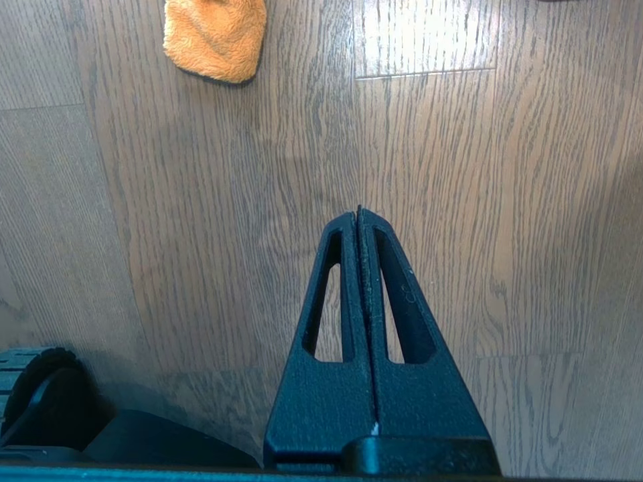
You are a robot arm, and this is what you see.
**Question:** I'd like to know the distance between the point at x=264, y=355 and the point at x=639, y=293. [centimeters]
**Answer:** 39.6 cm

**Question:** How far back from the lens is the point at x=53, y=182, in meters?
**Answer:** 0.420 m

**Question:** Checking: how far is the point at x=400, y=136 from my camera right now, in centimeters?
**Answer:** 38.8 cm

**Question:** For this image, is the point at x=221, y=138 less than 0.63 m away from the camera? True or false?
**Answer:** true

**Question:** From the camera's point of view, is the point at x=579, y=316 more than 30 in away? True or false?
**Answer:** false

